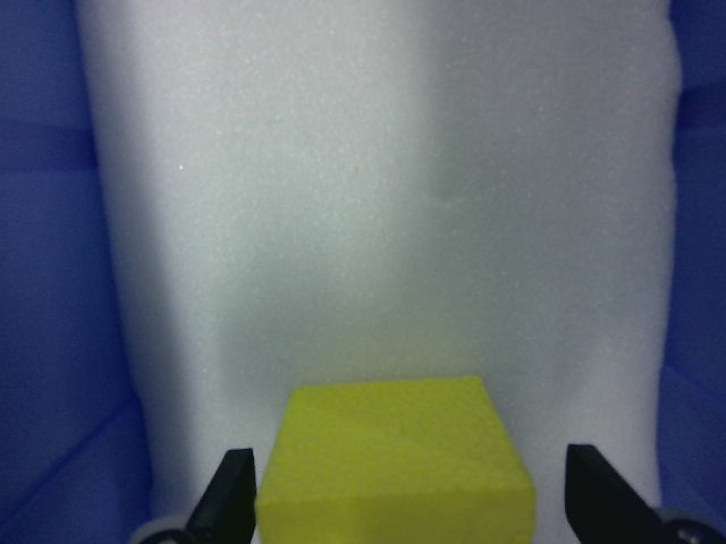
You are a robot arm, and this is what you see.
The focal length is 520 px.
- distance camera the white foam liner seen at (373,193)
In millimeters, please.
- approximately 163 millimeters
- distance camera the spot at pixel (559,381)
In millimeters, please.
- approximately 172 millimeters
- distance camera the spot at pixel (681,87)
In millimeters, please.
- approximately 154 millimeters
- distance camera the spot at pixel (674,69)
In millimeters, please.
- approximately 155 millimeters
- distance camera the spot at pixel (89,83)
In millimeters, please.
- approximately 158 millimeters
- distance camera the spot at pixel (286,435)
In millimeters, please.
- approximately 150 millimeters
